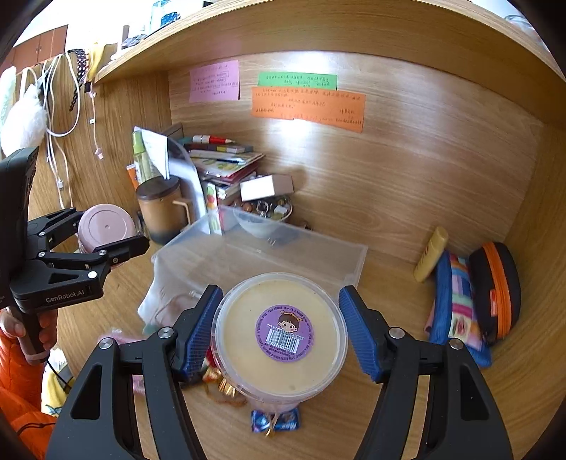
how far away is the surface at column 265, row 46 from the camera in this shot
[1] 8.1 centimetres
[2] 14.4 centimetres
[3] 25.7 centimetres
3

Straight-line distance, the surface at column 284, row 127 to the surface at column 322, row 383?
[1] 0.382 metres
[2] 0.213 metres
1

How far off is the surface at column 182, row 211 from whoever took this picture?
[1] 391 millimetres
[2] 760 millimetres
1

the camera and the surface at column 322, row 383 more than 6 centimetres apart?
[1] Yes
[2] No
1

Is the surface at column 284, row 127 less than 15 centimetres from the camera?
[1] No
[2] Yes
1

